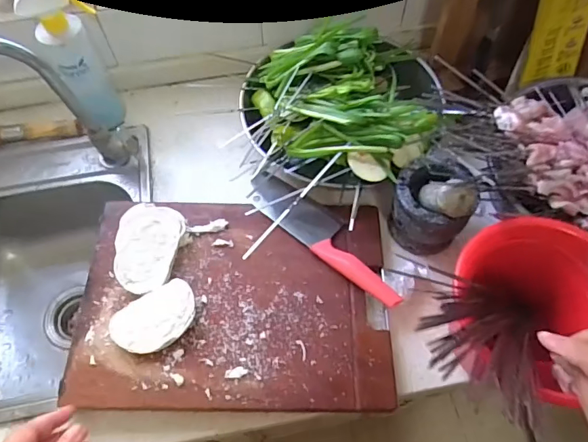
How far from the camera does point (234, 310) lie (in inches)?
23.32

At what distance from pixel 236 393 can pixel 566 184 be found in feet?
1.597

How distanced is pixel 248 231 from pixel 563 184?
418 millimetres

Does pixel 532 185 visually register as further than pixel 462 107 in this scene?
No

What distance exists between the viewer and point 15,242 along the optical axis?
0.862 meters

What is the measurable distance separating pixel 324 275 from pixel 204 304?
0.162 meters

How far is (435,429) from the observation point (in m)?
1.266

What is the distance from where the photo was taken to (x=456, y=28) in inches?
29.16

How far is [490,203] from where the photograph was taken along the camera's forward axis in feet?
2.265

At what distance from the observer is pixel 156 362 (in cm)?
55.5

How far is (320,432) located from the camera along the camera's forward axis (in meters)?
1.274

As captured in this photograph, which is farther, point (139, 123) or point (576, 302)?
point (139, 123)

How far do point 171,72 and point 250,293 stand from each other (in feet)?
1.532

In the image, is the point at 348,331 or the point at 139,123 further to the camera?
the point at 139,123

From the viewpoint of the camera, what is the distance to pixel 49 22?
629 mm

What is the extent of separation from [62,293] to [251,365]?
1.524 ft

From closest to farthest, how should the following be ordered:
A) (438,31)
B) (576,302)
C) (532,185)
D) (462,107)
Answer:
(576,302)
(532,185)
(462,107)
(438,31)

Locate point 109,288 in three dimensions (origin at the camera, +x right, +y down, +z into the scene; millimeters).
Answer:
(-243, 89, 604)

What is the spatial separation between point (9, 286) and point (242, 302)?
484mm

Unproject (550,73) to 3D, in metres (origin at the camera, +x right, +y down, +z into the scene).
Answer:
(0.406, -0.233, 0.726)

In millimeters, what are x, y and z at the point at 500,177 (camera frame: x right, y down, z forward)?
(263, -55, 584)

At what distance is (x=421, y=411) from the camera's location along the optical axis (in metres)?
1.277

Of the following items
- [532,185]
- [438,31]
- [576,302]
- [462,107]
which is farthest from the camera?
[438,31]
